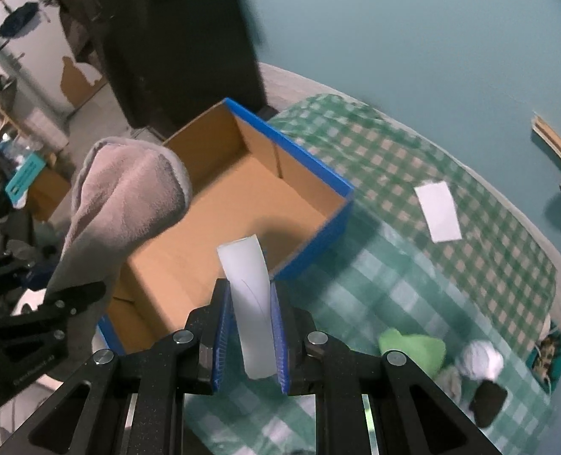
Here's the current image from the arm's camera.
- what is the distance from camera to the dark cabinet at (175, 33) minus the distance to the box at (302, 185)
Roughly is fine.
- 10 inches
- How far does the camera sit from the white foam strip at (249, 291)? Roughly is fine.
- 5 inches
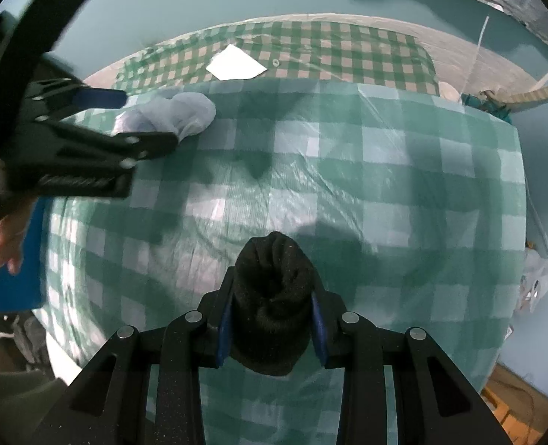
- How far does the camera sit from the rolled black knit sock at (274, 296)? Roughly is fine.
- 4 inches
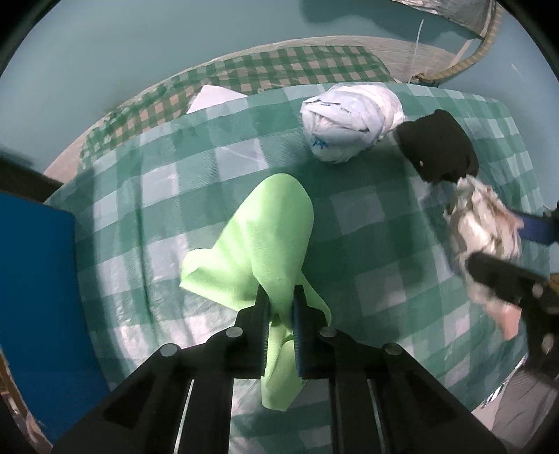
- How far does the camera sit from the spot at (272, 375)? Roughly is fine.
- 4 inches
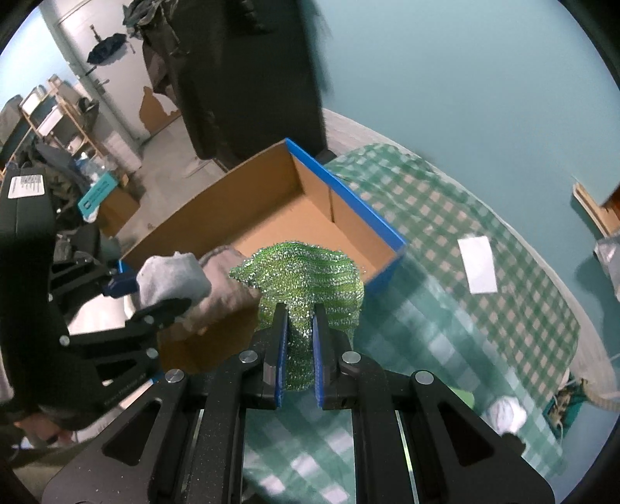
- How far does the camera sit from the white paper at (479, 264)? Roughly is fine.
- 23 inches
